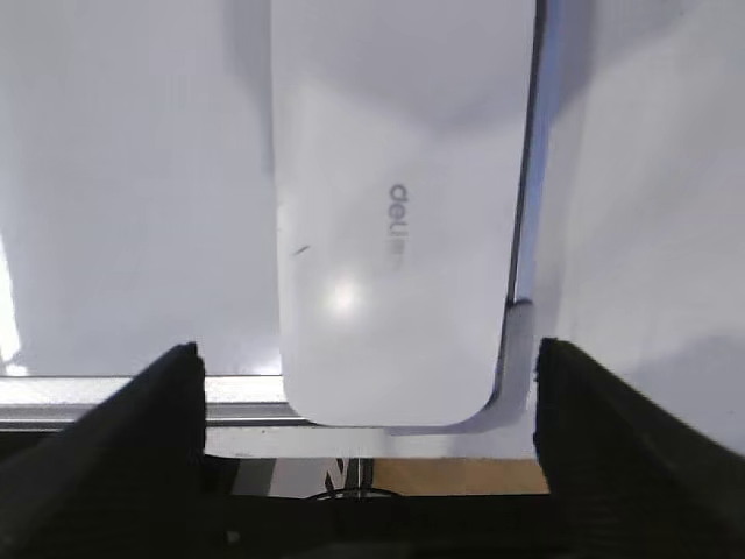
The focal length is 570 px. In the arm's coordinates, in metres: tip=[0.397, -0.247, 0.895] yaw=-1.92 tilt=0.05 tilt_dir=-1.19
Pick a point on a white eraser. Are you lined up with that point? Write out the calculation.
White eraser: pixel (402, 210)
Going straight down, the gripper lands at: (362, 305)
Gap right in the image ≈ 0.009 m
Gap up in the image ≈ 0.027 m
Image right, in the arm's axes = (cos(yaw), sin(yaw)) = (cos(-1.92), sin(-1.92)) = (-0.342, -0.940)
Image up, in the arm's axes = (-sin(yaw), cos(yaw)) = (0.940, -0.342)
Move = gap right × image right + gap up × image up = 0.009 × (-0.342, -0.940) + 0.027 × (0.940, -0.342) = (0.022, -0.018) m
New position = tip + move = (0.397, -0.247) + (0.022, -0.018) = (0.419, -0.265) m
Length of the move = √(0.022² + (-0.018)²) = 0.028 m
Lined up (within 0.02 m)? 0.028 ≥ 0.02, so no
